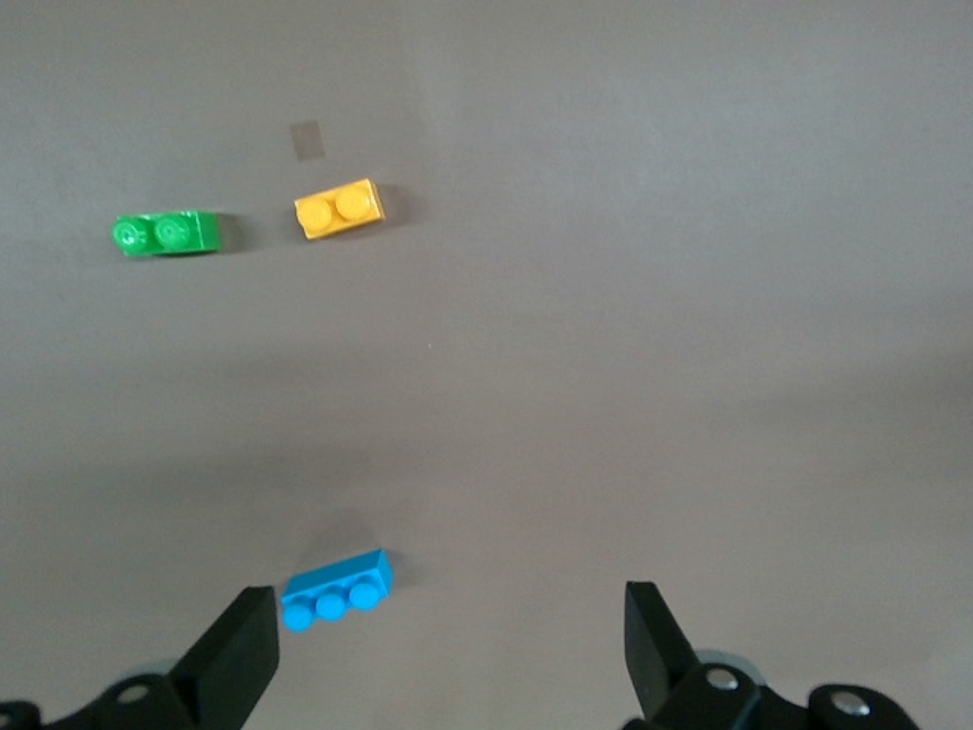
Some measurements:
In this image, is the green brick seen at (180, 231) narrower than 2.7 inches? Yes
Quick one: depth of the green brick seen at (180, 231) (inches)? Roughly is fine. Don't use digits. Eighteen inches
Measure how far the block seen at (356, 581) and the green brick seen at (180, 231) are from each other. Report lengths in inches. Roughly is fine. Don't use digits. Thirteen inches
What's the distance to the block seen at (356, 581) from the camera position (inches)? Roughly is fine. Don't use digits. Twenty-one inches
